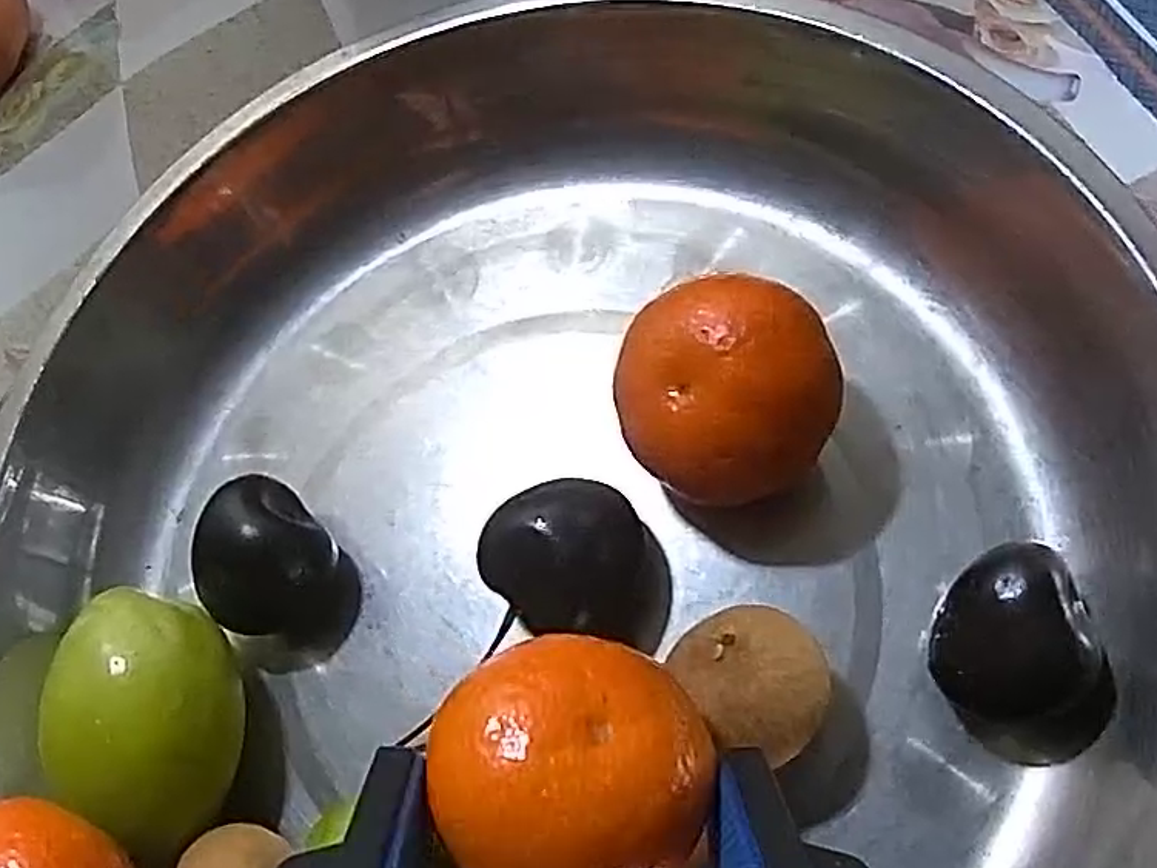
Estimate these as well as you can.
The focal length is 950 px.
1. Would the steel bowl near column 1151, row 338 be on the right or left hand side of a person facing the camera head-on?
Left.
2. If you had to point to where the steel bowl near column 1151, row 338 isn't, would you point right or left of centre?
Left.
